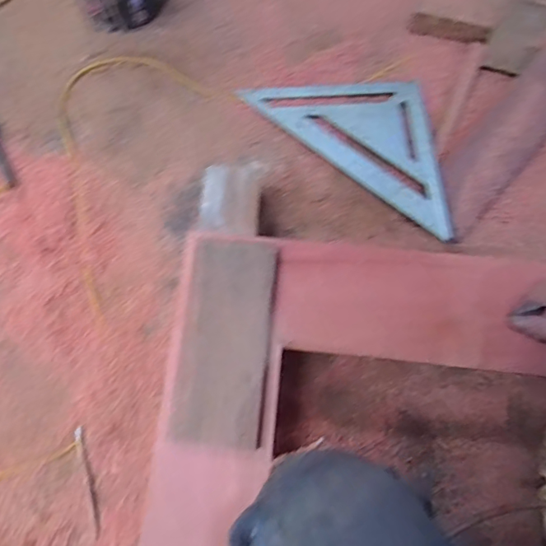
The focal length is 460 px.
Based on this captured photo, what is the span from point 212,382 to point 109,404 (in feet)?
0.607

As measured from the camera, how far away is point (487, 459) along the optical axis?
2.082 ft

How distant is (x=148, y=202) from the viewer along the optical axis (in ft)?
2.335

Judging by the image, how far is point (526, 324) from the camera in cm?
46.8

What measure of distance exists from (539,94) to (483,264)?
358 millimetres

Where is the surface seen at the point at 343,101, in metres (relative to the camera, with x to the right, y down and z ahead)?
(0.117, -0.286, 0.762)

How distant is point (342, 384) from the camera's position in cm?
65.3

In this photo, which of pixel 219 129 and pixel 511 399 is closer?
pixel 511 399

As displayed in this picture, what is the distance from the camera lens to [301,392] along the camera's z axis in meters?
0.647

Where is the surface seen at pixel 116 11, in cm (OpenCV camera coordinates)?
(-26.9, -44.7, 75.5)

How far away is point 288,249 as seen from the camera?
0.574m

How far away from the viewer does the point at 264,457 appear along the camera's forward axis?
0.523 m

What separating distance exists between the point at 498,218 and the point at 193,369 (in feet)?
1.643

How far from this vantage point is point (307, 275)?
0.576m

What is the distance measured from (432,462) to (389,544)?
40.9cm

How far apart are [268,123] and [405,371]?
432 mm

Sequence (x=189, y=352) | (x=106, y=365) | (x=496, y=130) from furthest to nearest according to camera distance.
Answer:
(x=496, y=130) → (x=106, y=365) → (x=189, y=352)

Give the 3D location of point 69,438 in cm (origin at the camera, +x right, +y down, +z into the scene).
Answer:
(-27.1, 21.9, 61.9)

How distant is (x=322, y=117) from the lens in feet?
2.426

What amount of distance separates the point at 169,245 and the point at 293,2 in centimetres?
49.9

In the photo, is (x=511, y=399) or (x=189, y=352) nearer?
(x=189, y=352)

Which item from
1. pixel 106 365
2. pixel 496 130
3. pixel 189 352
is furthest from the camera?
pixel 496 130
